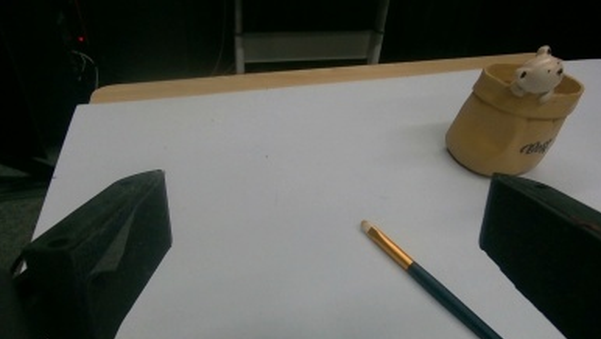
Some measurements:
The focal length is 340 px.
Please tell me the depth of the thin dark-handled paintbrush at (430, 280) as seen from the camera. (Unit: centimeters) The depth of the thin dark-handled paintbrush at (430, 280) is 20.0 cm.
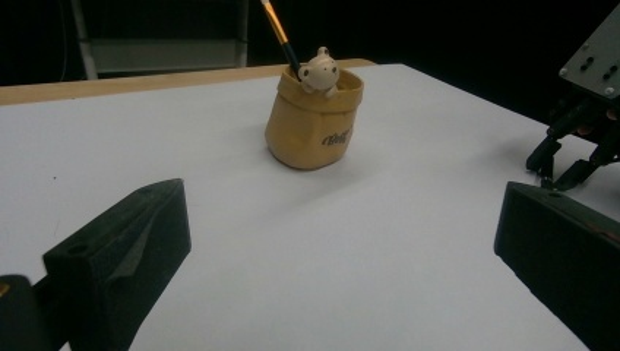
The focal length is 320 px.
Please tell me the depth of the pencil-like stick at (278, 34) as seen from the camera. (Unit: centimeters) The depth of the pencil-like stick at (278, 34) is 27.7 cm.
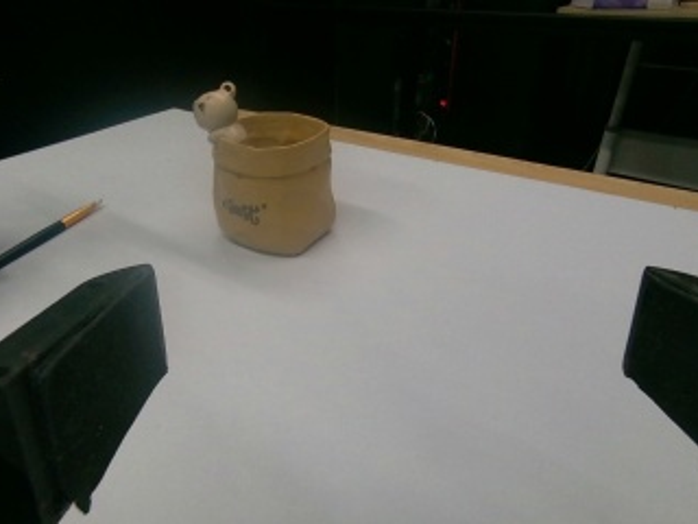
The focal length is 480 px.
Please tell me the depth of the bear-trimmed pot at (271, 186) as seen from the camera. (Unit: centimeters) The depth of the bear-trimmed pot at (271, 186) is 29.0 cm.
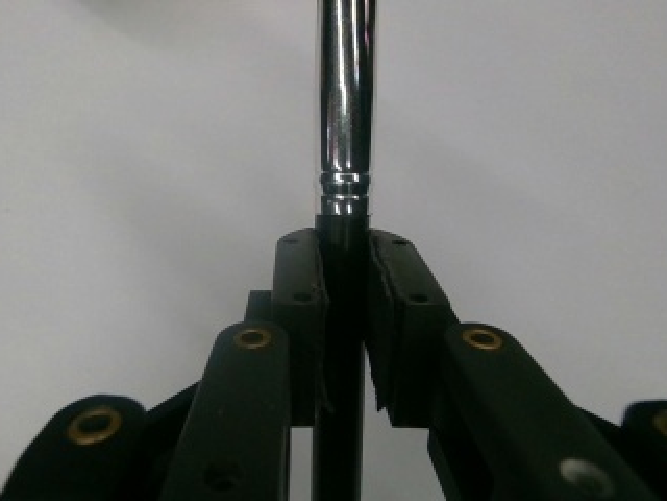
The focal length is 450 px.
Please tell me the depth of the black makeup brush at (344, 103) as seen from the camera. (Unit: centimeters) The depth of the black makeup brush at (344, 103) is 8.0 cm.
